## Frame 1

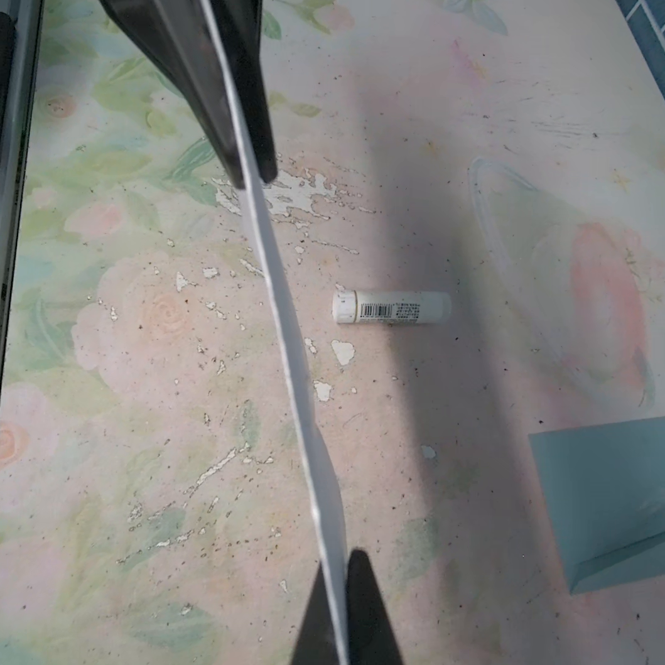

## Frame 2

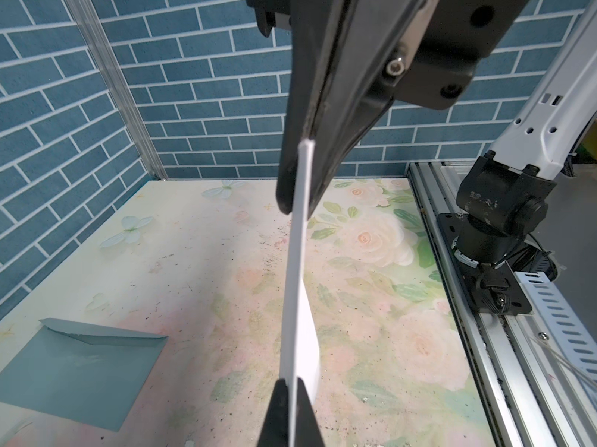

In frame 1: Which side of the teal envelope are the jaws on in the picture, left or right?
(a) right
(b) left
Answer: b
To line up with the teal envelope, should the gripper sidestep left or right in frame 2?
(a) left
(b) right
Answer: a
